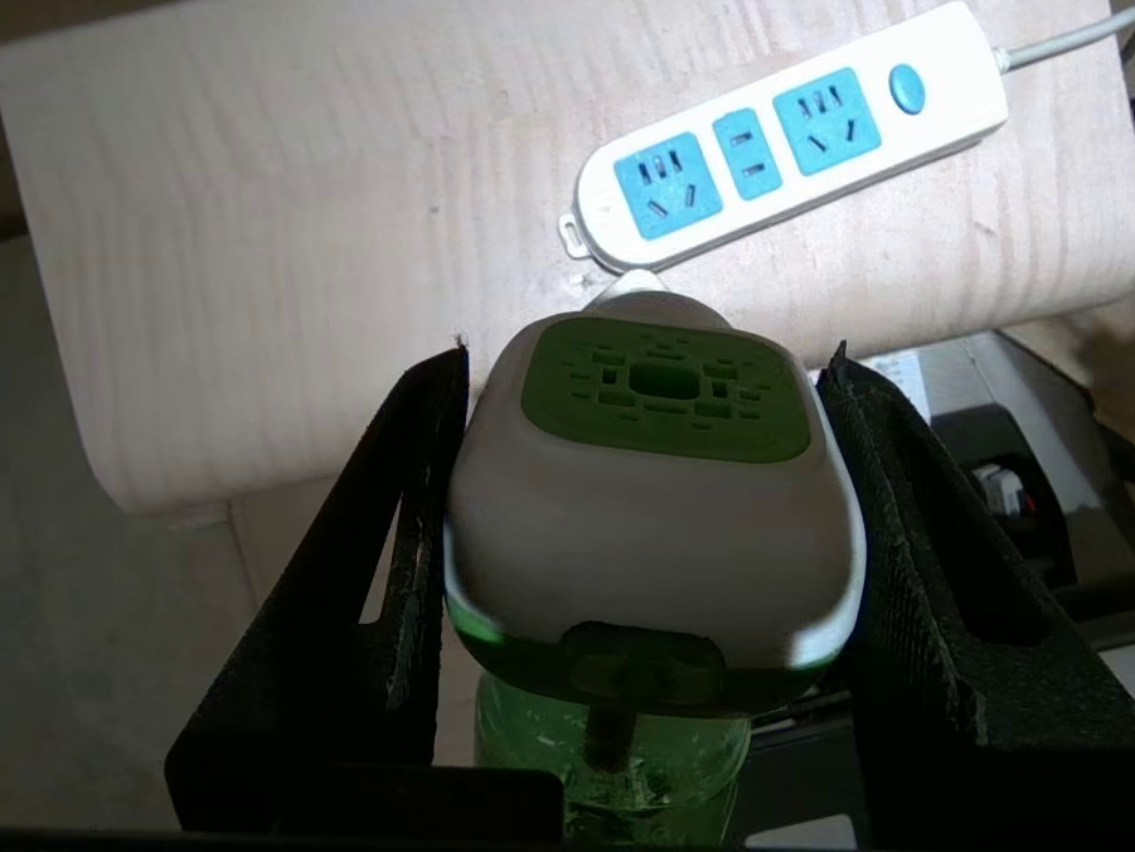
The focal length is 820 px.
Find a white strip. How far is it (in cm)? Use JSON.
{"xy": [784, 134], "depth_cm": 31.6}
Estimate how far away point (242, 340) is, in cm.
35.8
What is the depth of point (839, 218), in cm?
34.5
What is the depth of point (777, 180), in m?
0.315
